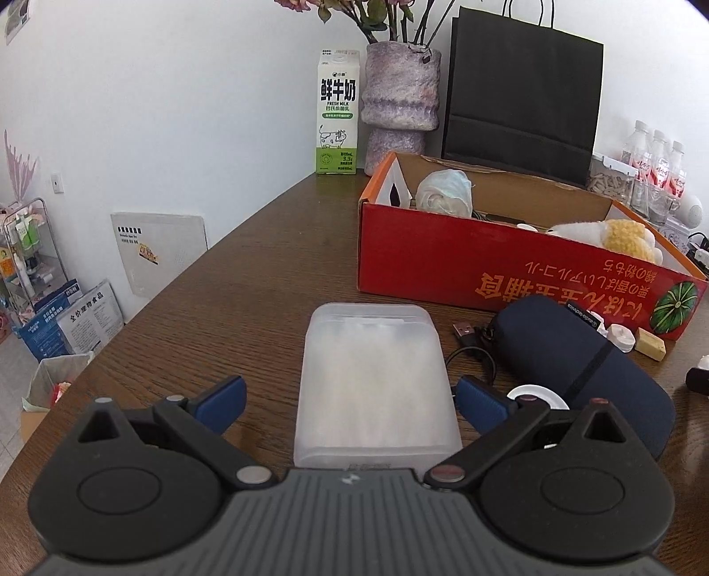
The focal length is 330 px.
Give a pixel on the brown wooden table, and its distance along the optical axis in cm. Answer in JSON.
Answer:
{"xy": [266, 275], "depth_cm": 26.2}

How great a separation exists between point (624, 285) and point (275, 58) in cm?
68.7

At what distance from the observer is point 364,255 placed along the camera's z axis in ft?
0.73

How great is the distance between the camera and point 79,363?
0.65m

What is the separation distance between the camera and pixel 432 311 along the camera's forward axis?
0.23m

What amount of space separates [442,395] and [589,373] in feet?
0.30

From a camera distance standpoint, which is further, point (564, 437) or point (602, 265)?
point (602, 265)

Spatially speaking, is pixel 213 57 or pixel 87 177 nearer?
pixel 213 57

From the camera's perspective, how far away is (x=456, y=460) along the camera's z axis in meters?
0.06

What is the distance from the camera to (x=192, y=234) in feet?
2.67

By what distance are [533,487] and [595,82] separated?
0.57 metres

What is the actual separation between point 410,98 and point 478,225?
344 millimetres

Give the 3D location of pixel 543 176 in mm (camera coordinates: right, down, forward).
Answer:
(308, -195, 445)

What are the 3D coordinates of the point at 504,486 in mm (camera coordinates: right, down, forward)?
(29, 36, 51)

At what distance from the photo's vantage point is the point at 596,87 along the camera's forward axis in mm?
326

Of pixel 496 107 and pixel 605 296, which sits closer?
pixel 605 296

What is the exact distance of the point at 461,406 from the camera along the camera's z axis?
12.9 cm

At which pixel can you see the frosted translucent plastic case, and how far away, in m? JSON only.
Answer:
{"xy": [375, 386], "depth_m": 0.125}

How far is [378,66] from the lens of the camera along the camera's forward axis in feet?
1.36
